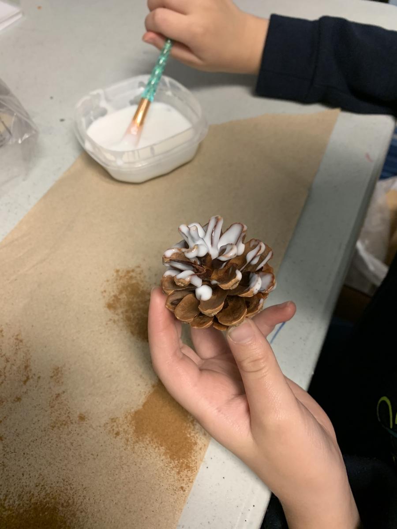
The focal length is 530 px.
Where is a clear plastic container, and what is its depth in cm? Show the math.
Pixel: (150, 153)
Endpoints: (74, 124), (206, 133)
Span in the image = √((206 − 74)² + (133 − 124)²) = 132 px
Physical span ≈ 11.0 cm
Depth = focal length × physical span / span in the image = 530 × 11.0 / 132 = 44.2 cm
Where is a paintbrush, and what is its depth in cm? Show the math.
Pixel: (148, 93)
Endpoints: (132, 140), (169, 39)
Span in the image = √((169 − 132)² + (140 − 39)²) = 108 px
Physical span ≈ 9.2 cm
Depth = focal length × physical span / span in the image = 530 × 9.2 / 108 = 45.1 cm
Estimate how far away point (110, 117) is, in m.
0.467
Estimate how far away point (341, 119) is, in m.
0.500
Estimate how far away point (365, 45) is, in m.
0.473
